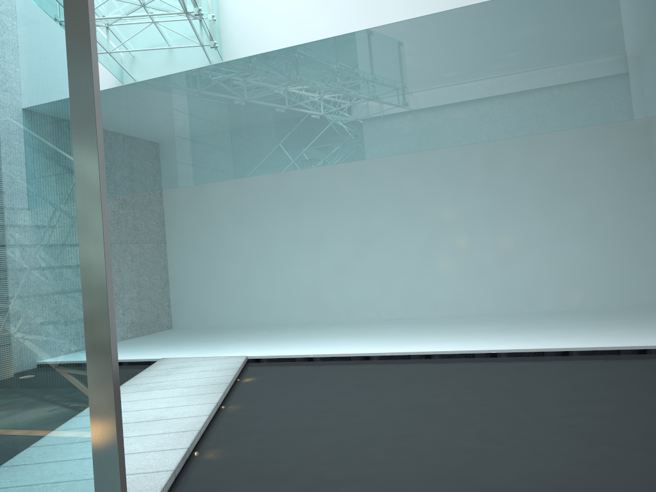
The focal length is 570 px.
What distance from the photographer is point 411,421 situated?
2.86 meters

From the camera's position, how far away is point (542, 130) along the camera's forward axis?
419 centimetres

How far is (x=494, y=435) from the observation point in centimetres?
254

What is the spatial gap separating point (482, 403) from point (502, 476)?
1.01 metres

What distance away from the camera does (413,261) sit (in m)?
6.82

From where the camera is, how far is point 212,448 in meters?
2.72

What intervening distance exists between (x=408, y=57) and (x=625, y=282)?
3508 millimetres

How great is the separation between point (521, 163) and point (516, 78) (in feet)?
7.61

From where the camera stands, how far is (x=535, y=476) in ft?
6.75

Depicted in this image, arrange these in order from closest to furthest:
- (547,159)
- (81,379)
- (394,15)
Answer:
1. (81,379)
2. (394,15)
3. (547,159)

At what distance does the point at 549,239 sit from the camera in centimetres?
630

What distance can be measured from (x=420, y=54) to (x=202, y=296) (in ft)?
15.5

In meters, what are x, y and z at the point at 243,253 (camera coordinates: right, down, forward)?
(-1.14, 0.36, 7.63)

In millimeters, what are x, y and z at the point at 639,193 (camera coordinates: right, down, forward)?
(3293, -344, 5999)

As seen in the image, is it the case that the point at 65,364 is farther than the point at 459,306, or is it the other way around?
the point at 459,306

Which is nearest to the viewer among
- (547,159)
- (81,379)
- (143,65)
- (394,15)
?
(81,379)

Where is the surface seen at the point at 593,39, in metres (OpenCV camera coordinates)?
(1.91, -1.35, 4.09)

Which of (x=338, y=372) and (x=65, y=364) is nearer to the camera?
(x=65, y=364)

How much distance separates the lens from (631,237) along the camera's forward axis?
19.7ft

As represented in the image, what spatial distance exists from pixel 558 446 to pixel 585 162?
4559 mm

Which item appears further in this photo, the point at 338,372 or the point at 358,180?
the point at 358,180

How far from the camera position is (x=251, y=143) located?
198 inches

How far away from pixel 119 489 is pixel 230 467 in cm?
81
